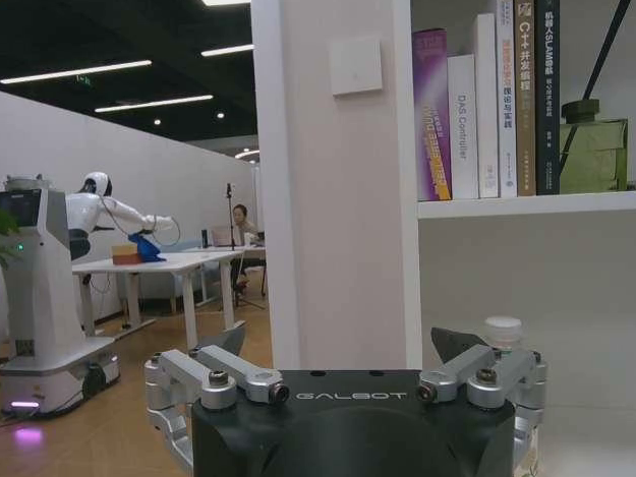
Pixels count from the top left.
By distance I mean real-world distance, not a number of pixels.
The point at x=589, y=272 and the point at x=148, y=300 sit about 450.3 cm from each other.
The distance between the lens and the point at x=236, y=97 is 669.9 cm.
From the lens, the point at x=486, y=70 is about 46.3 cm away.
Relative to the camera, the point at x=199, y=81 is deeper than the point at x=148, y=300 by 193.1 cm.
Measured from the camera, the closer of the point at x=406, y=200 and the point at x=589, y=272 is the point at x=406, y=200.
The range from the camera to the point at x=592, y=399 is 64.2 cm.
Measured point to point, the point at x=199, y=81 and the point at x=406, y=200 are 670.6 cm apart.
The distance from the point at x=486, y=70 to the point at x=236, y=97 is 678.3 cm.
